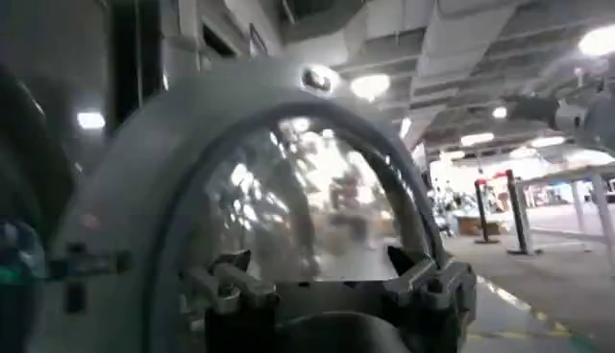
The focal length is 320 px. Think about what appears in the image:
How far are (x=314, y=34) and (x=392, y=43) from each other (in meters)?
2.045

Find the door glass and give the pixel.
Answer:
(298, 207)

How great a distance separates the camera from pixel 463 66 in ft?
21.267

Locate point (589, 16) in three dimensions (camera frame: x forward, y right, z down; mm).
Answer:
(5215, 4629, -2701)

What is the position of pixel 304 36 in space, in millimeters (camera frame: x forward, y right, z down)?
(5052, -68, -2298)

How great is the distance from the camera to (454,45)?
5.599 meters

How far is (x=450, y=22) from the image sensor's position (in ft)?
16.131

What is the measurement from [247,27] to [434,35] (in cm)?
340.7

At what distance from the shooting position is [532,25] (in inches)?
211.56

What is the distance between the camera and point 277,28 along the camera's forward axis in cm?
489.3

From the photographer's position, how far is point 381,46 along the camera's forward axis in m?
6.316

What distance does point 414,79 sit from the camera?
22.997 feet

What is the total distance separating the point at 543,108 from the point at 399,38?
632.4cm

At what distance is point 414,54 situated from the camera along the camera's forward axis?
616.5 centimetres
